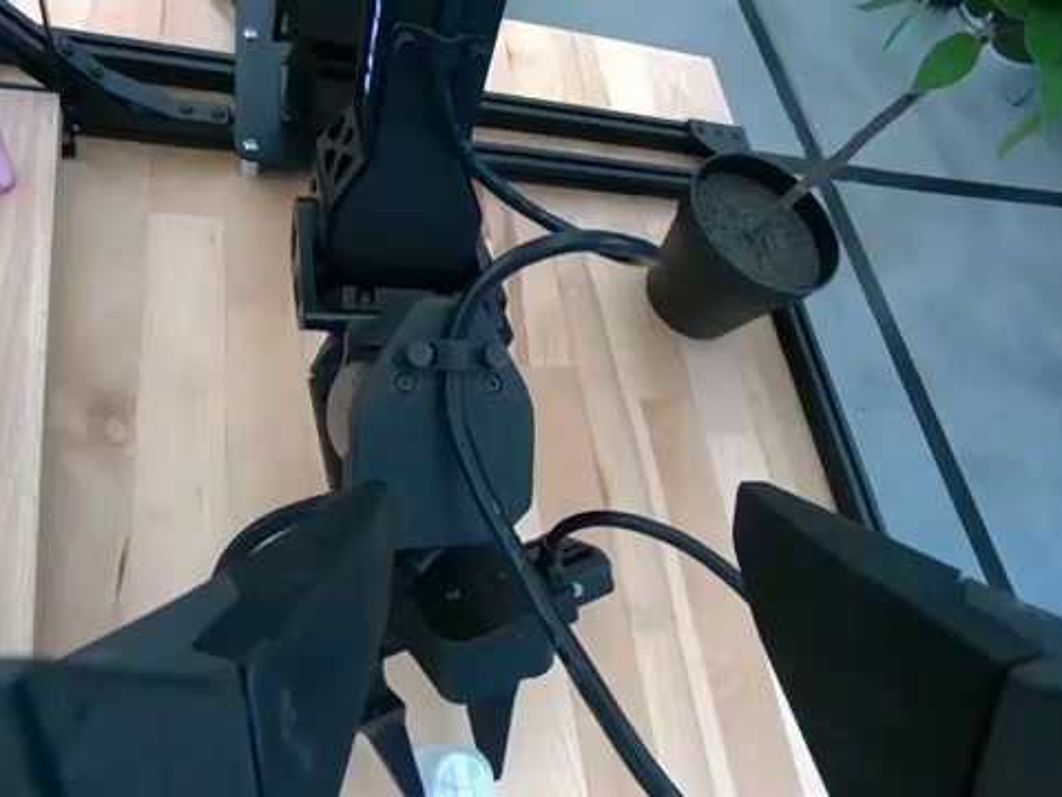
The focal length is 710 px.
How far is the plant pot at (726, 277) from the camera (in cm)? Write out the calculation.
True size ≈ 11.3 cm
Edges: (700, 171), (762, 313)
Size in the image = √((762 − 700)² + (313 − 171)²) = 155 px
Depth = focal length × true size / size in the image = 710 × 11.3 / 155 = 51.8 cm
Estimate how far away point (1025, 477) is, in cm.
192.1
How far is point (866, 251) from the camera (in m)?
2.151
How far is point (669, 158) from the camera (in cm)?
65.4
